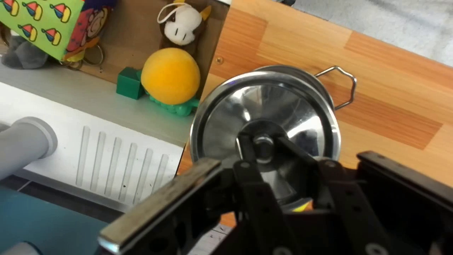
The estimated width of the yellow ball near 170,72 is 6.5 centimeters.
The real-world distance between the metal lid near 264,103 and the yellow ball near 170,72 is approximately 14.6 centimeters.
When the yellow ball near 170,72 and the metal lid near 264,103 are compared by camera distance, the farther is the yellow ball.
